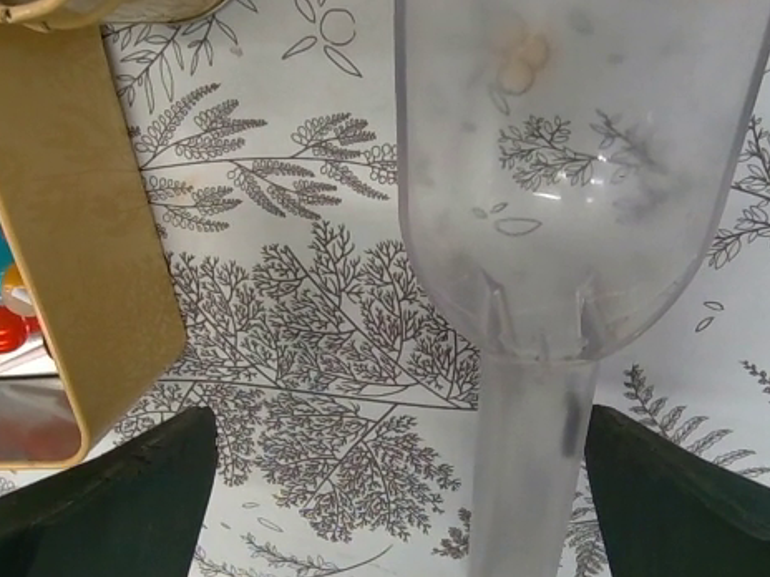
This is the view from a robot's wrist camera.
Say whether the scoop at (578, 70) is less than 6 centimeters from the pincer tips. Nope.
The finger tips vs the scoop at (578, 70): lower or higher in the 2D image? Lower.
